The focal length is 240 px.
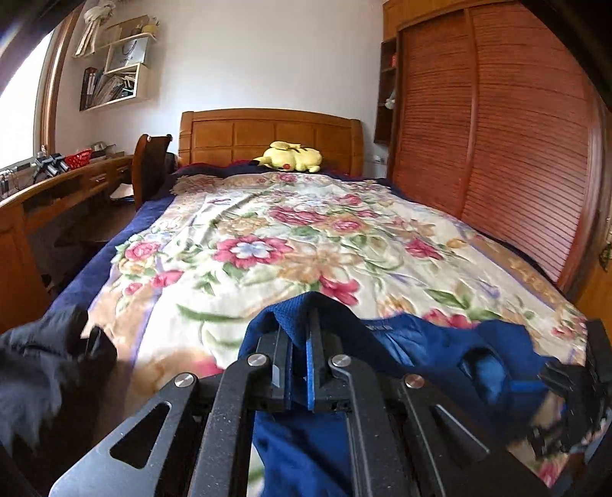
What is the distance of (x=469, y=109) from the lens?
79.7 centimetres

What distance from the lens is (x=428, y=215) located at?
901 millimetres

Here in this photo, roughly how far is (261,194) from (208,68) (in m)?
1.219

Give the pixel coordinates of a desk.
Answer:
[57,191]

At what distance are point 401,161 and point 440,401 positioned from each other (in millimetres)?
1717

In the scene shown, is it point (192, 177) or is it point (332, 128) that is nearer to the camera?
point (192, 177)

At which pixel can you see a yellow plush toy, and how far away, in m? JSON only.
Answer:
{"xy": [290, 156], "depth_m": 1.457}

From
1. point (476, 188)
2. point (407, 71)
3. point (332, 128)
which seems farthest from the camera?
point (332, 128)

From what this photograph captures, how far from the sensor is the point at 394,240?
2.414 feet

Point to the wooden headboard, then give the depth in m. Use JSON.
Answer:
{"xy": [267, 133], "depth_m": 1.547}

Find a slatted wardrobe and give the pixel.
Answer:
(497, 152)

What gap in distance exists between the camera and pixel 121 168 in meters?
1.225

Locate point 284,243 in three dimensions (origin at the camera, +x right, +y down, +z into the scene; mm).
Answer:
(-41, -39, 653)

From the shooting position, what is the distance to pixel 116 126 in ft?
4.079

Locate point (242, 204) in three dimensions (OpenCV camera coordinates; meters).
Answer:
(-0.243, -0.225, 0.973)

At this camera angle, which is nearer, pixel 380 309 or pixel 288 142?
pixel 380 309

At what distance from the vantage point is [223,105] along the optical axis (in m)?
1.440

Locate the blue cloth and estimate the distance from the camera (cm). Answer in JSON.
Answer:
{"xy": [420, 344], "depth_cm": 32.7}

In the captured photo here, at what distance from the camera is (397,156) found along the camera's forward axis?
148.6 cm

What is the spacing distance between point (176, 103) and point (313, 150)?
1.129 meters

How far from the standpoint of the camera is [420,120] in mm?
1200

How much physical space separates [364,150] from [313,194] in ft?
3.128
